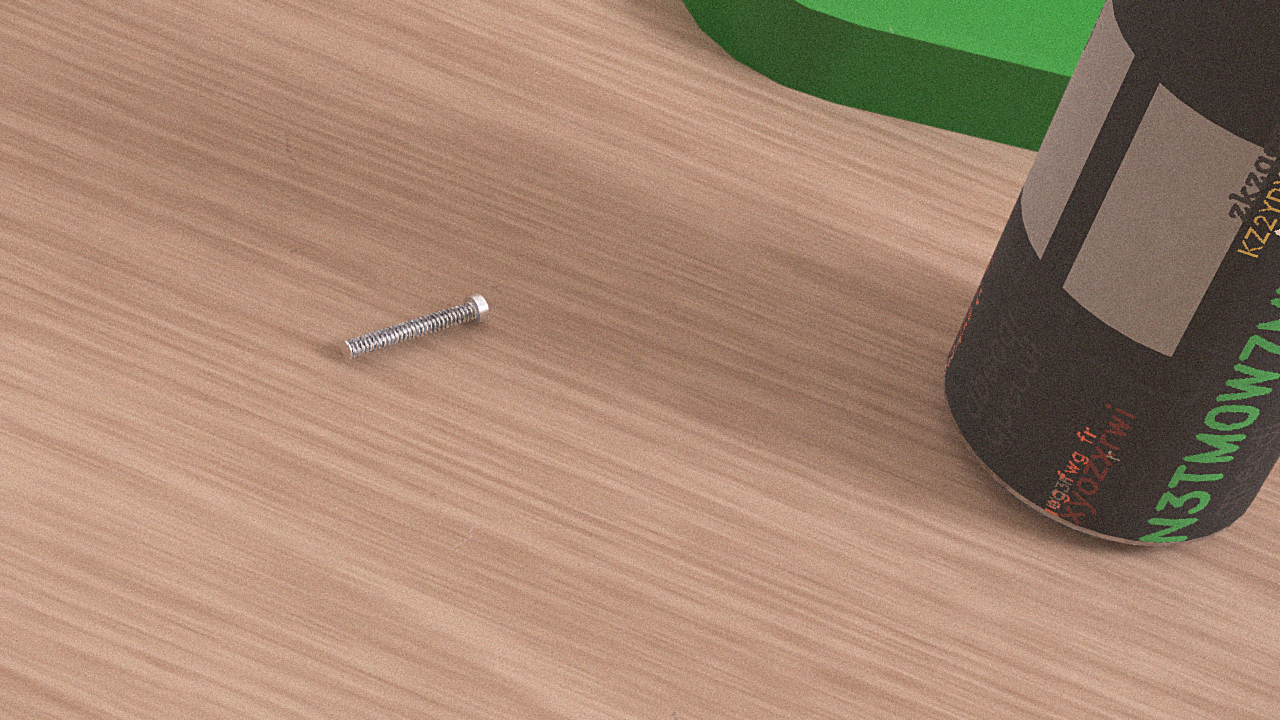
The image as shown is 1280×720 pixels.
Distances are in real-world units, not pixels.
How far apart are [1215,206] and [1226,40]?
0.080 ft

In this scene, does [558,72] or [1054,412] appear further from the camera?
[558,72]

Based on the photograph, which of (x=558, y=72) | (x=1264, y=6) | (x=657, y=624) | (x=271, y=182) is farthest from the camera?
(x=558, y=72)

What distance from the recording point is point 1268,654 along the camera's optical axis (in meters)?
0.371

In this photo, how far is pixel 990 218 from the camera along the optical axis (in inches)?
17.04

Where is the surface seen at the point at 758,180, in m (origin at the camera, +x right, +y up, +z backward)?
(0.020, 0.031, -0.425)

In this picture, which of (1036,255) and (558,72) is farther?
(558,72)

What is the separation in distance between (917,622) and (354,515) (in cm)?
8.3

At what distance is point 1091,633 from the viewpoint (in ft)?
1.197

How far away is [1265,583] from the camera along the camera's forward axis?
1.252 ft

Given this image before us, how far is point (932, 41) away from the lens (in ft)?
1.433

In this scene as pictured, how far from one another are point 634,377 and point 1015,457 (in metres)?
0.060

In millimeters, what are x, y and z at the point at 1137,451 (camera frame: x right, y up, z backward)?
(73, -13, -362)

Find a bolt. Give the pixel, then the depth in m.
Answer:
(418, 327), 0.373 m

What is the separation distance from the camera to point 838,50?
439mm

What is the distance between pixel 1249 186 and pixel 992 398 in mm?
60

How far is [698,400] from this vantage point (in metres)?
0.381

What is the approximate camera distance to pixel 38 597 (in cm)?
32.4
